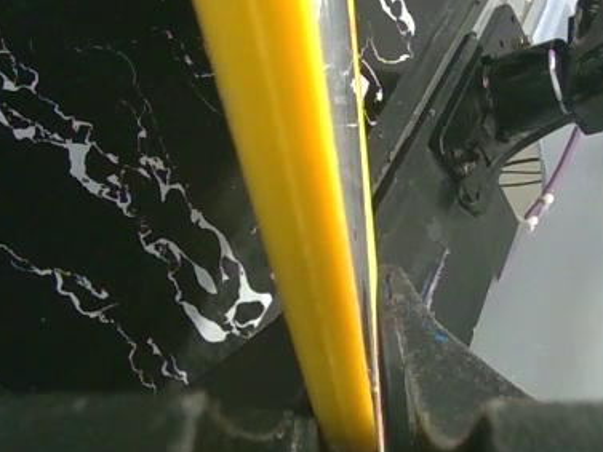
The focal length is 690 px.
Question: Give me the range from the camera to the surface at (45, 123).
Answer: 10.1 in

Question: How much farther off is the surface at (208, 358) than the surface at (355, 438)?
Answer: 8.5 in

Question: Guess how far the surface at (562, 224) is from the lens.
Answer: 23.3 in

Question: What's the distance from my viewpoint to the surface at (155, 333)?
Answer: 10.9 in

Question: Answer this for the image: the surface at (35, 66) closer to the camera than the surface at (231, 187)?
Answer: yes

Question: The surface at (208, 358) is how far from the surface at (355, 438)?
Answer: 8.8 in

